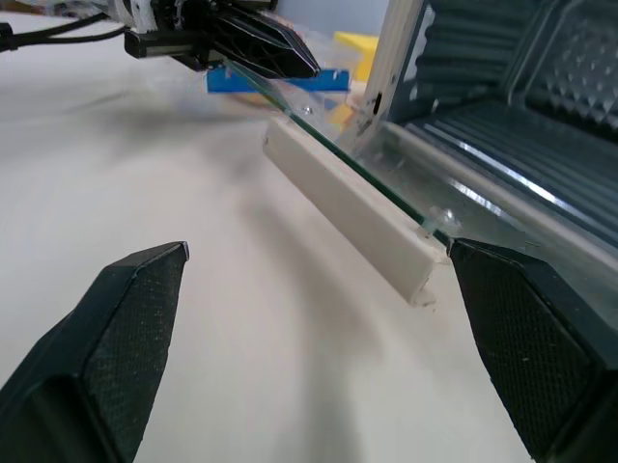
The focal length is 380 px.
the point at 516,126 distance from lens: 14 inches
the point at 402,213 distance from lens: 5 inches
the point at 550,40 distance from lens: 14 inches
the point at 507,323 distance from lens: 3 inches
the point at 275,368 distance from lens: 6 inches
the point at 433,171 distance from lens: 11 inches
